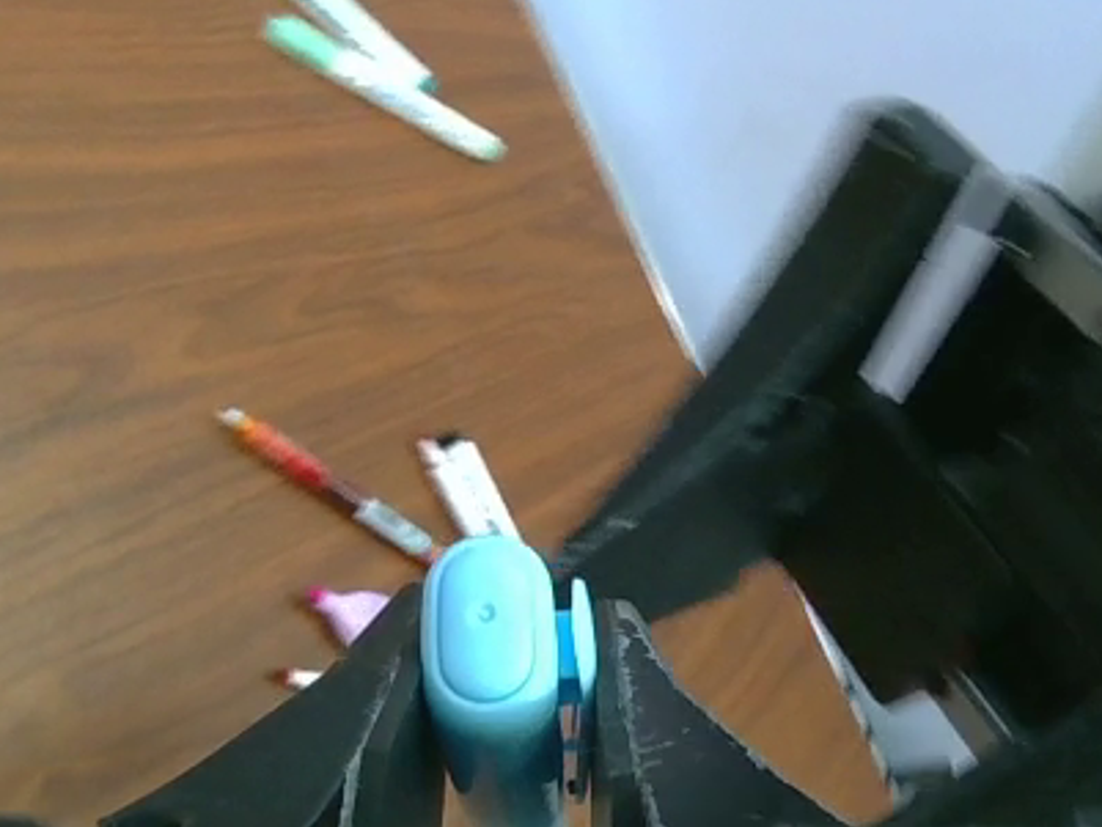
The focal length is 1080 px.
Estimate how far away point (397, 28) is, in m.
0.52
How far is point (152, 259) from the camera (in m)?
0.38
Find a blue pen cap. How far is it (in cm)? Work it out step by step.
Position in the image: (487, 589)
Edge pixels: (440, 747), (558, 740)
Apparent size = sqrt((558 - 440)^2 + (747 - 740)^2) = 118 px
Physical size: about 1.3 cm
Distance = focal length * physical size / apparent size = 1080 * 1.3 / 118 = 11.9 cm
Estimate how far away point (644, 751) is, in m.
0.09
